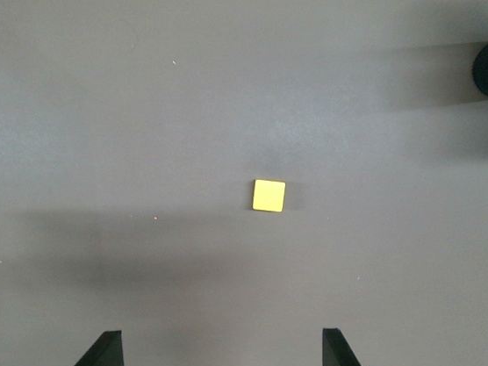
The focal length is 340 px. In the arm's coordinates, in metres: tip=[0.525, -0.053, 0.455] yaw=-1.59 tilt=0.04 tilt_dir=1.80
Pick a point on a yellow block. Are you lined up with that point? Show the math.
Yellow block: at (269, 192)
Spot straight below the gripper: (247, 212)
Gap right in the picture: about 0.039 m
Gap up in the picture: about 0.039 m
Picture right, in the arm's axes = (cos(yaw), sin(yaw)) = (cos(-1.59), sin(-1.59)) = (-0.019, -1.000)
Picture up, in the arm's axes = (-sin(yaw), cos(yaw)) = (1.000, -0.019)
Move = gap right * picture right + gap up * picture up = 0.039 * (-0.019, -1.000) + 0.039 * (1.000, -0.019) = (0.038, -0.040) m
Target = tip + move = (0.525, -0.053) + (0.038, -0.040) = (0.563, -0.093) m
Length of the move = sqrt(0.038^2 + (-0.040)^2) = 0.055 m
Lined up (within 0.02 m)? 0.055 >= 0.02, so no
